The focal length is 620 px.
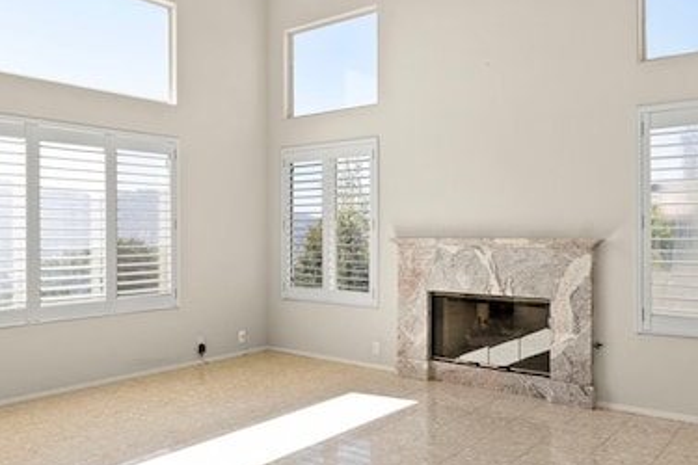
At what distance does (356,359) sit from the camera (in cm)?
609

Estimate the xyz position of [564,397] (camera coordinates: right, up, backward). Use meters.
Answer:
(1.65, -1.25, -4.61)

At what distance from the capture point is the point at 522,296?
486cm

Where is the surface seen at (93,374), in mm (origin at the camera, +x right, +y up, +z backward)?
(-2166, -1212, -5440)

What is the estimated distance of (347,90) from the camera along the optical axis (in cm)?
620

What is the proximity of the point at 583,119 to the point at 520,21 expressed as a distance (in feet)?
3.33

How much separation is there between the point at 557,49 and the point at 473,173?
1206mm

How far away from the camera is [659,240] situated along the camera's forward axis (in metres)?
4.25

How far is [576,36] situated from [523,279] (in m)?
1.95

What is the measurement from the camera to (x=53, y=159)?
5146 mm

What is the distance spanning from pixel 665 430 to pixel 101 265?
4.60 metres

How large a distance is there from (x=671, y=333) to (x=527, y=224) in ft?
4.35

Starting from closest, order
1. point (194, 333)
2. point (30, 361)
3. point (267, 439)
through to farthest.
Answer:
1. point (267, 439)
2. point (30, 361)
3. point (194, 333)

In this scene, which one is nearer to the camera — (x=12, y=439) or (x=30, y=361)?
(x=12, y=439)

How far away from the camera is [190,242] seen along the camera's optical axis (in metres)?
6.15

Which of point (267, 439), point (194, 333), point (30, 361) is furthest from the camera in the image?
point (194, 333)

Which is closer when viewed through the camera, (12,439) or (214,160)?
(12,439)

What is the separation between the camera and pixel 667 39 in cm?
429

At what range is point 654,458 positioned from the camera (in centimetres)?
351

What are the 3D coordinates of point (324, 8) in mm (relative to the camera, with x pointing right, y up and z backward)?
(-236, 2309, -6291)

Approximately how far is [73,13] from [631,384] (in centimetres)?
539

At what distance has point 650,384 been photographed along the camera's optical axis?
4.31 meters

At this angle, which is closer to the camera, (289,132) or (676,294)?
(676,294)
